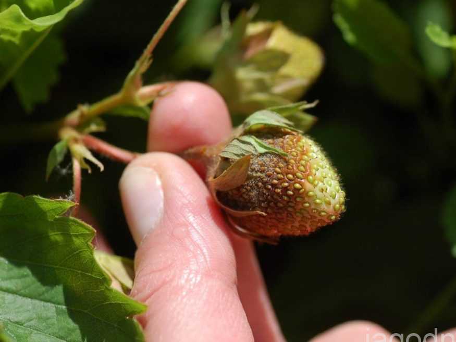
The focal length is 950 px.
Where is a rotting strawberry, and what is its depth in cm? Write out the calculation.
Pixel: (274, 178)
Opposite edges: (228, 141), (330, 223)
Size in pixels = √((330 - 228)² + (223 - 141)²) = 131 px
Physical size ≈ 2.5 cm
Depth = focal length · physical size / size in pixels = 950 · 2.5 / 131 = 18.1 cm
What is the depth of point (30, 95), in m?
0.207
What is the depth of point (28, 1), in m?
0.176
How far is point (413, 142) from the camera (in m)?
0.254
